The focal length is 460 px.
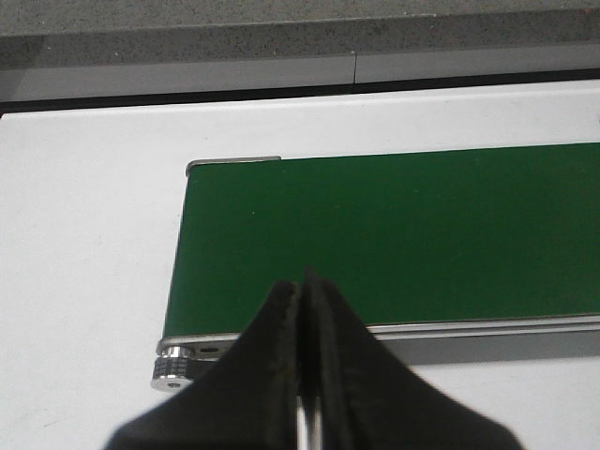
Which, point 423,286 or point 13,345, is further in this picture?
point 13,345

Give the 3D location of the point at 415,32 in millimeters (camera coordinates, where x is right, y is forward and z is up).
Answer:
(118, 479, 179)

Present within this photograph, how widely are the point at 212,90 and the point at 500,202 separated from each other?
1.121ft

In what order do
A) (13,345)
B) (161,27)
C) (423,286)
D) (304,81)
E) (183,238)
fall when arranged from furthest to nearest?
(304,81)
(161,27)
(13,345)
(183,238)
(423,286)

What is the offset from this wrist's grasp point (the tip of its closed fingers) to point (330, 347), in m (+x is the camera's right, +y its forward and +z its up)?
(0.005, -0.037, 0.009)

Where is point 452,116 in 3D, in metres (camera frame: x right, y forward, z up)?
(0.167, 0.511, 0.098)

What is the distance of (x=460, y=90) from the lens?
21.21 inches

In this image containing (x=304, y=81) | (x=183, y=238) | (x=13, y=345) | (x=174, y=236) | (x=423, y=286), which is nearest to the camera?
(x=423, y=286)

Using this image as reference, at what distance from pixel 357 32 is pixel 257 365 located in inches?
17.99

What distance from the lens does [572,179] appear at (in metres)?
0.36

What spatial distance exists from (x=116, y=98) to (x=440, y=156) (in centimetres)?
37.5

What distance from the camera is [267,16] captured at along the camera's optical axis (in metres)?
0.47

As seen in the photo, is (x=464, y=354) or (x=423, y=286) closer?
(x=423, y=286)

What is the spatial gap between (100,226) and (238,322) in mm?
206

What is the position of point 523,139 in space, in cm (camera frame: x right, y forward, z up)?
(23.2, 48.5, 7.0)

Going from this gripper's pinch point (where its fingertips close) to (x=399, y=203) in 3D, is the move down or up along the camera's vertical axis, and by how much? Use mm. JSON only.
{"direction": "up", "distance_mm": 35}

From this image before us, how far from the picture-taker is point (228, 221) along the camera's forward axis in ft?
1.14

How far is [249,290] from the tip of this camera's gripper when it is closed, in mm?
198

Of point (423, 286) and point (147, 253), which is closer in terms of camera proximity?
point (423, 286)

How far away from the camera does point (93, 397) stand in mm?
335

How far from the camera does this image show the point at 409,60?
20.23 inches

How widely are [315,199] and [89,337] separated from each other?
0.677ft

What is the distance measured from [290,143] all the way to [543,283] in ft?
0.91

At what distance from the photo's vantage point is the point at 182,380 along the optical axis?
0.28 m

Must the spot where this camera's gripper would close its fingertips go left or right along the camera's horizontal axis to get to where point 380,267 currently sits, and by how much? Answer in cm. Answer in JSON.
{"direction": "right", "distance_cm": 5.5}

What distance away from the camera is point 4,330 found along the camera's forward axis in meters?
0.37

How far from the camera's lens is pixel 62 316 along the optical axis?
375 millimetres
